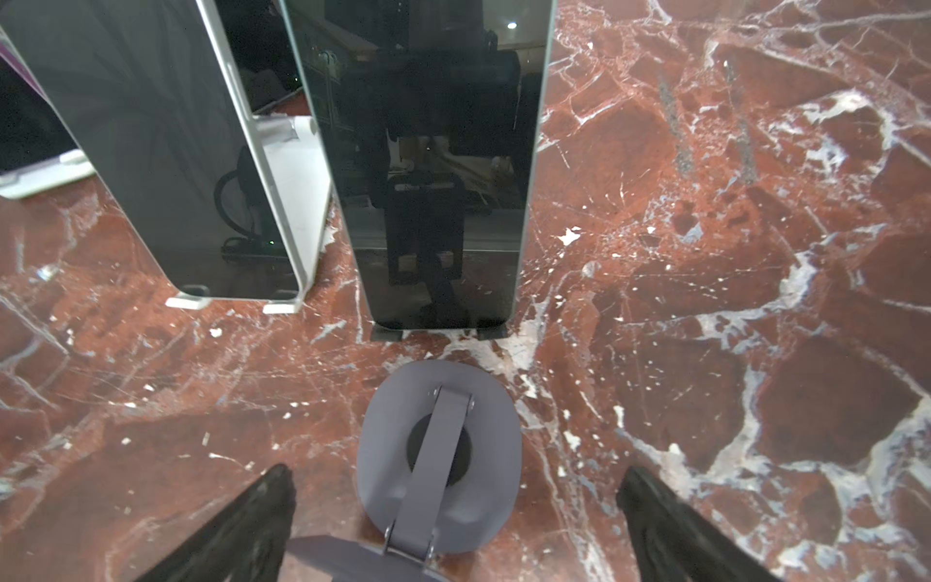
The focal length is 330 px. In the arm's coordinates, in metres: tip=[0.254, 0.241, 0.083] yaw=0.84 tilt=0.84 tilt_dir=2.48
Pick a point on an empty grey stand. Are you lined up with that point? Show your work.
Empty grey stand: at (438, 454)
Where the gripper would land if lowered straight down: (458, 465)
Offset right in the image ≈ -0.008 m
Offset up in the image ≈ 0.005 m
Image right, in the arm's axes = (cos(yaw), sin(yaw)) = (cos(0.84), sin(0.84)) = (0.667, 0.745)
Image up, in the arm's axes = (-sin(yaw), cos(yaw)) = (-0.745, 0.667)
Move = offset right × image right + offset up × image up = -0.008 × (0.667, 0.745) + 0.005 × (-0.745, 0.667) = (-0.009, -0.003) m
New position = tip + move = (0.254, 0.241) + (-0.009, -0.003) = (0.245, 0.238) m
Distance to move = √((-0.009)² + (-0.003)²) = 0.009 m
Lined up (within 0.02 m)? 0.009 < 0.02, so yes
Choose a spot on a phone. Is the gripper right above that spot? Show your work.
Phone: at (433, 166)
Where the gripper would land if lowered straight down: (458, 465)
Offset right in the image ≈ -0.004 m
Offset up in the image ≈ 0.092 m
Image right, in the arm's axes = (cos(yaw), sin(yaw)) = (cos(0.84), sin(0.84)) = (0.667, 0.745)
Image up, in the arm's axes = (-sin(yaw), cos(yaw)) = (-0.745, 0.667)
Move = offset right × image right + offset up × image up = -0.004 × (0.667, 0.745) + 0.092 × (-0.745, 0.667) = (-0.071, 0.058) m
New position = tip + move = (0.254, 0.241) + (-0.071, 0.058) = (0.183, 0.299) m
Distance to move = √((-0.071)² + 0.058²) = 0.092 m
Lined up (within 0.02 m)? 0.092 ≥ 0.02, so no
